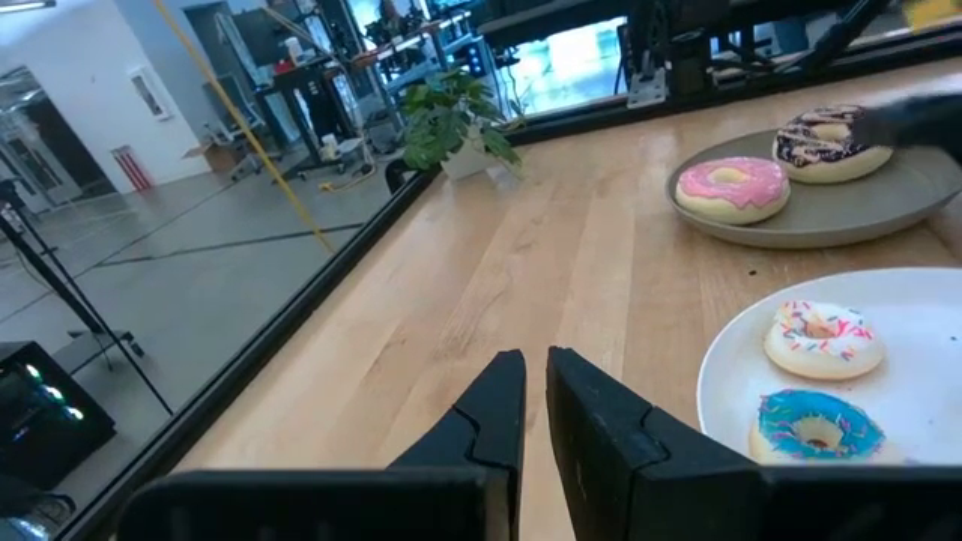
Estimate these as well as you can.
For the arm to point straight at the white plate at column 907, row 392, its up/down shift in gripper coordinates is 7.7 cm down.
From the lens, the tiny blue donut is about 21.4 cm away.
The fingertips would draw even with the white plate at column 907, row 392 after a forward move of 10.3 cm.
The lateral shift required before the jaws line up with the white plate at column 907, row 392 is 19.3 cm right.
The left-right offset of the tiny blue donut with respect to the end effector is 13.4 cm right.
